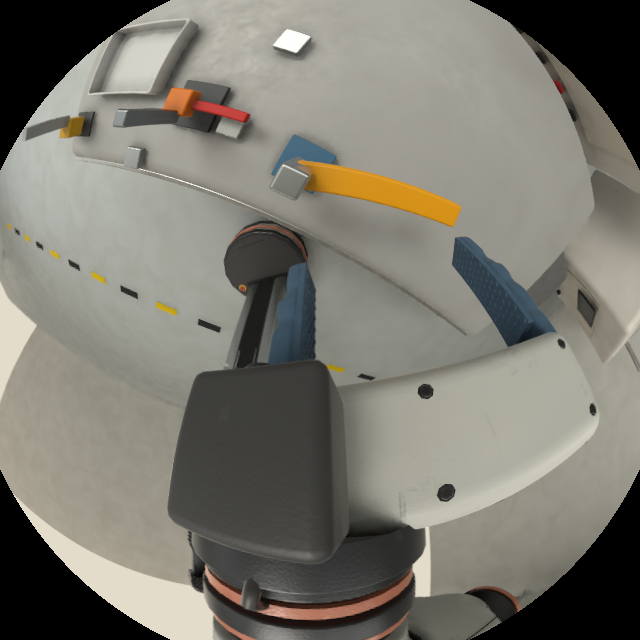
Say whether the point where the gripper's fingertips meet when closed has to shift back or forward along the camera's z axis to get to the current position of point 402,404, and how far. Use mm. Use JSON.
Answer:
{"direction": "back", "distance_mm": 87}

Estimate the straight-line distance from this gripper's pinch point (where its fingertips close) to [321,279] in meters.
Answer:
1.410

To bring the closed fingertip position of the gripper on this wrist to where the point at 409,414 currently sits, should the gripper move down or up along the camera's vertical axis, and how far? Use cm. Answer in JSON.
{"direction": "down", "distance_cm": 5.1}

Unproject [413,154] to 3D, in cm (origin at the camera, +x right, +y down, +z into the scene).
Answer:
(18.2, -32.3, 29.8)

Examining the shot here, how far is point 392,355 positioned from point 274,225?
181.9 cm

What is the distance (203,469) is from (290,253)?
1.148 m

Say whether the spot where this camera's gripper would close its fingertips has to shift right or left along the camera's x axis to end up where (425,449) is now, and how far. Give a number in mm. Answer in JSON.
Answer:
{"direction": "right", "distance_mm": 28}

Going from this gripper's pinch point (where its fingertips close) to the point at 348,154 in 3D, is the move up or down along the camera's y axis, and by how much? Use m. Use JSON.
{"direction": "up", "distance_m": 0.280}

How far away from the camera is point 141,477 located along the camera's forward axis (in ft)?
7.387

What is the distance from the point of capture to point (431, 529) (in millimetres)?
1966

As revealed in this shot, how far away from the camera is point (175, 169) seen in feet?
0.973

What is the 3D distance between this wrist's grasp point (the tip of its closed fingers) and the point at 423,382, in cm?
10.1

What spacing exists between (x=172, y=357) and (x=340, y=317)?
222.8 cm

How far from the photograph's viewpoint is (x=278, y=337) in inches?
3.42

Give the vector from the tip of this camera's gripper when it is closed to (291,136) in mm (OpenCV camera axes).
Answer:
(-47, -305, 149)

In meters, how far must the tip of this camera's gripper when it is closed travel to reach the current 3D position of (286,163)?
0.112

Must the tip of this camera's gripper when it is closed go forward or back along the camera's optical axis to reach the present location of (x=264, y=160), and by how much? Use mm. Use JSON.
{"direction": "forward", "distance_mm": 181}

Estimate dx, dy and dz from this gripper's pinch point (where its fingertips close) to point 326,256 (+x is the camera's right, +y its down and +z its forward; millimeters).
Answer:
(48, -396, 1248)

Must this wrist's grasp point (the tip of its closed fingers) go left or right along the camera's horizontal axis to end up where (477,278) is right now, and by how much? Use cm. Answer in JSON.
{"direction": "right", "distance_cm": 9.3}

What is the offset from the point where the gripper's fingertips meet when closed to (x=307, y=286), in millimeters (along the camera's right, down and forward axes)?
(-2, 11, -21)
